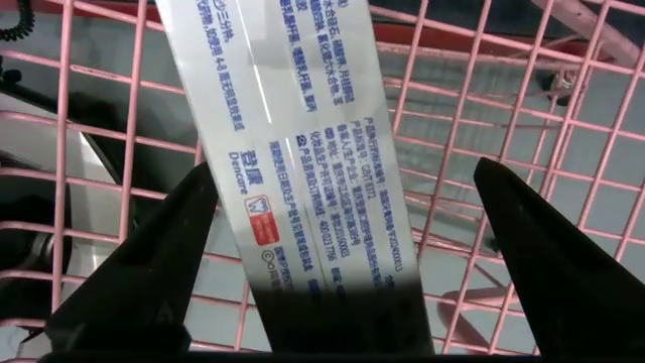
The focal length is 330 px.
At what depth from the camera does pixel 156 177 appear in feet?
2.559

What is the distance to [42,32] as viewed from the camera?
685 mm

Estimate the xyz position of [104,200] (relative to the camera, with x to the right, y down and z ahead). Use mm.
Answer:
(-357, 26, 560)

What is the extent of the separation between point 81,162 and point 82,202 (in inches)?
2.59

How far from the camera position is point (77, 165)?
0.545 m

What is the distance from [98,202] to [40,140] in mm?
127

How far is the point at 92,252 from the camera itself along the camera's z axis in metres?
0.577

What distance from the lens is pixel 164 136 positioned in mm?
761

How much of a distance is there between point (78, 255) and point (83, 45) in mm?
451

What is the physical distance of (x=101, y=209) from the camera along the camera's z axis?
0.563 meters

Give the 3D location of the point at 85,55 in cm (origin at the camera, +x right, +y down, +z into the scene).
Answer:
(-50.3, -27.8, 72.3)

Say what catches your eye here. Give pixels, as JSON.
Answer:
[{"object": "pink cart", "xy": [504, 121]}, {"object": "long white toothpaste box", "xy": [291, 151]}]

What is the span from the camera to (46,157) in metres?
0.541

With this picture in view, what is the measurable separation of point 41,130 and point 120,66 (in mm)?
255

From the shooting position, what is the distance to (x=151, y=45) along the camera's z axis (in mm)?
702
